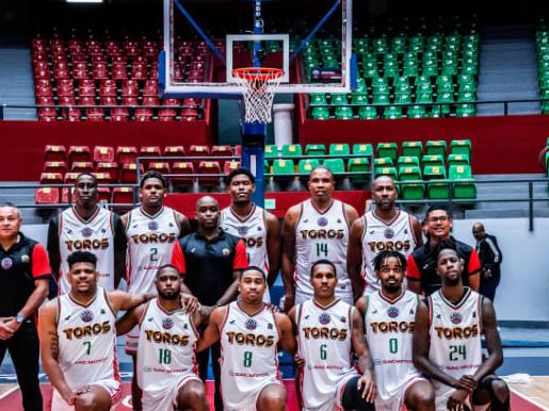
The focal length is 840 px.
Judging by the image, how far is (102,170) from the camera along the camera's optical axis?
526 inches

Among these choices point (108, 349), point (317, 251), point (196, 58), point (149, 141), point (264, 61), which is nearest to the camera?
point (108, 349)

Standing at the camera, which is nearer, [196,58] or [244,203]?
[244,203]

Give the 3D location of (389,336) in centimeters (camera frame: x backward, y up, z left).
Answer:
(-509, -80, -70)

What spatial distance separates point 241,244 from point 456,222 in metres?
7.13

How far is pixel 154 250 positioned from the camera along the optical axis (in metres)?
5.92

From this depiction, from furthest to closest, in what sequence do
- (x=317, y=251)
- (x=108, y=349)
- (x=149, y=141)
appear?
(x=149, y=141) > (x=317, y=251) > (x=108, y=349)

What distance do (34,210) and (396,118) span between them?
7041 mm

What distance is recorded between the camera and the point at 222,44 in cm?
1665

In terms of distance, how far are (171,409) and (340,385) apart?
3.43 ft

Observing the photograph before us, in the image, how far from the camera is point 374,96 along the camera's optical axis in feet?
58.6

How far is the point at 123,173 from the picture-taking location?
13.6m

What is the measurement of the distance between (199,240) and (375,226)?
126 centimetres

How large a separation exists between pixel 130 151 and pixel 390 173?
4421 millimetres

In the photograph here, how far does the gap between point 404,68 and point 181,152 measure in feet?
22.6

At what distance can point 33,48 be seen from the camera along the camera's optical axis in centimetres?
2074

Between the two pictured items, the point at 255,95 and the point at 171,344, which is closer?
the point at 171,344

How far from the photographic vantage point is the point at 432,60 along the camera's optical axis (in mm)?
19194

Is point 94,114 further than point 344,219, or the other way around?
point 94,114

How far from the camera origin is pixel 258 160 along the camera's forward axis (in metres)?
9.77

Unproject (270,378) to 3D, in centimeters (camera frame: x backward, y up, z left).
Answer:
(-505, -105, 3)

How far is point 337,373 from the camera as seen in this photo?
5.10 metres

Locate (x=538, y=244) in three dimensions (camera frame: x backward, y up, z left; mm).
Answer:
(-12066, -558, -3769)
